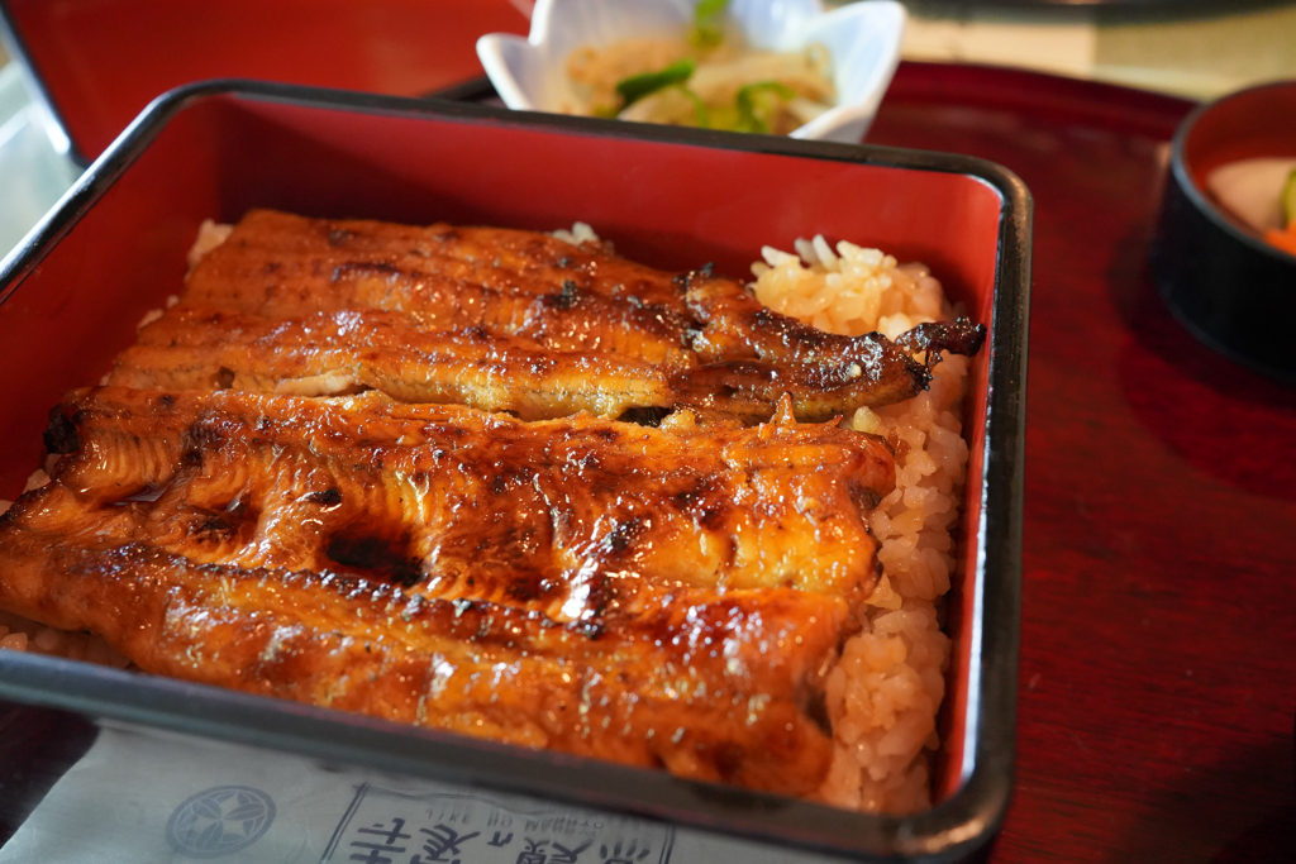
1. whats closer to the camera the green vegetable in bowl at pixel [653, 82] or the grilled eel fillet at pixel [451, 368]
Pretty sure it's the grilled eel fillet.
